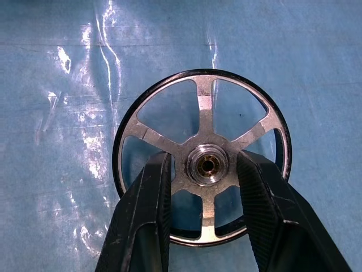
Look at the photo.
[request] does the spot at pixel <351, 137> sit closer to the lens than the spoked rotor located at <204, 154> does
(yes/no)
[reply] no
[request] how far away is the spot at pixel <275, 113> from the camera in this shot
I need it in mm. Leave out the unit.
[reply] 96
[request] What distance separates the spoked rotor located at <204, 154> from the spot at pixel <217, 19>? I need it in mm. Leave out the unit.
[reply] 116
